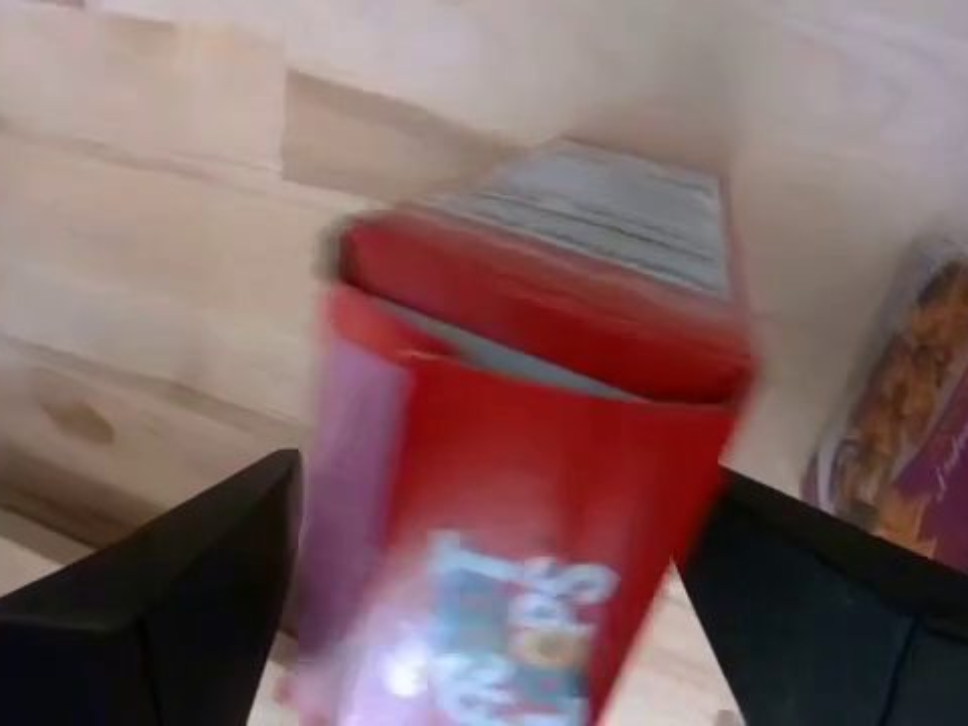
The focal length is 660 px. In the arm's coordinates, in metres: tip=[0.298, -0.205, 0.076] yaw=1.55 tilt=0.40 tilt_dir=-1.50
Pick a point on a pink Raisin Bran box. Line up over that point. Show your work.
Pink Raisin Bran box: pixel (940, 466)
Going straight down, the gripper lands at: (492, 483)
Error right in the picture ≈ 0.070 m
Error up in the picture ≈ 0.000 m
Picture right, in the arm's axes = (cos(yaw), sin(yaw)) = (cos(1.55), sin(1.55)) = (0.021, 1.000)
Picture up, in the arm's axes = (-sin(yaw), cos(yaw)) = (-1.000, 0.021)
Move = error right × picture right + error up × picture up = 0.070 × (0.021, 1.000) + 0.000 × (-1.000, 0.021) = (0.001, 0.070) m
New position = tip + move = (0.298, -0.205) + (0.001, 0.070) = (0.299, -0.135) m
Distance to move = √(0.001² + 0.070²) = 0.070 m
Lined up to begin with (within 0.02 m)? 0.070 ≥ 0.02, so no
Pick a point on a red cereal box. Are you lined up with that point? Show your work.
Red cereal box: pixel (541, 364)
Going straight down, the gripper lands at: (492, 483)
Error right in the picture ≈ 0.014 m
Error up in the picture ≈ 0.035 m
Picture right, in the arm's axes = (cos(yaw), sin(yaw)) = (cos(1.55), sin(1.55)) = (0.021, 1.000)
Picture up, in the arm's axes = (-sin(yaw), cos(yaw)) = (-1.000, 0.021)
Move = error right × picture right + error up × picture up = 0.014 × (0.021, 1.000) + 0.035 × (-1.000, 0.021) = (-0.035, 0.015) m
New position = tip + move = (0.298, -0.205) + (-0.035, 0.015) = (0.263, -0.190) m
Distance to move = √((-0.035)² + 0.015²) = 0.038 m
Lined up (within 0.02 m)? 0.038 ≥ 0.02, so no
